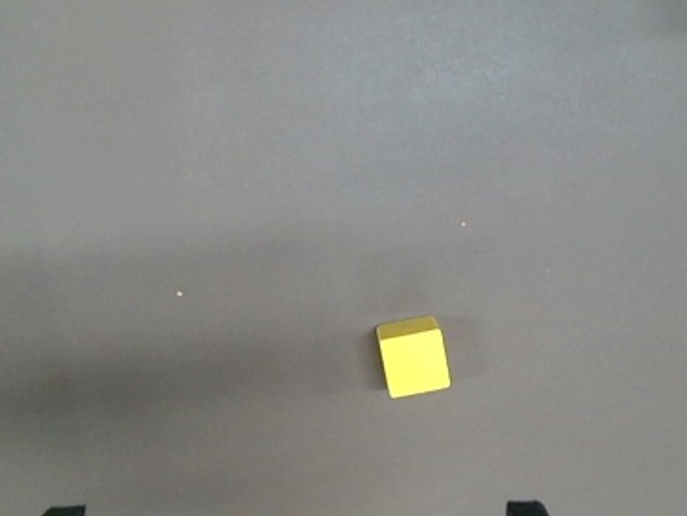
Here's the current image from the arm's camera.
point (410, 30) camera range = 570mm
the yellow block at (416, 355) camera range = 565mm
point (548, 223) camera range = 597mm
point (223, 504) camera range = 642mm
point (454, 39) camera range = 572mm
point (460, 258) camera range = 602mm
